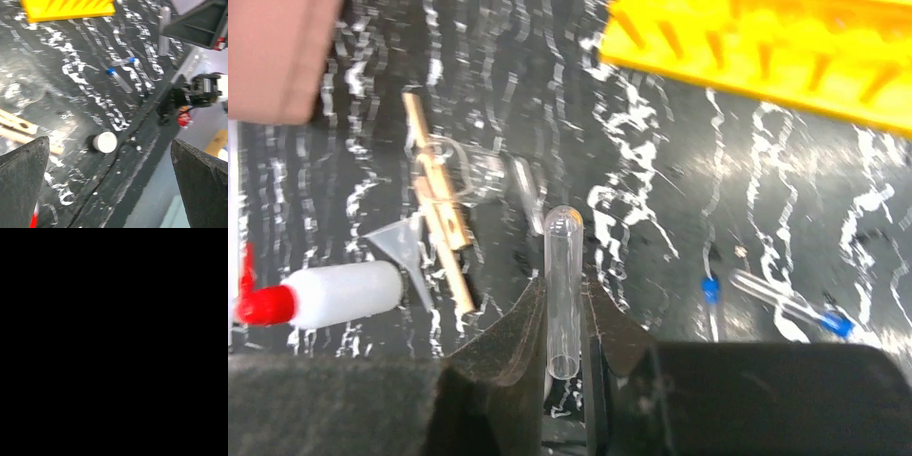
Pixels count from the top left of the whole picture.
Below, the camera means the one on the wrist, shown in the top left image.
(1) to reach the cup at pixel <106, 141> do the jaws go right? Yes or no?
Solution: no
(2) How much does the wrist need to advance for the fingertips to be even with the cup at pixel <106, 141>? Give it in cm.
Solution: approximately 16.0 centimetres
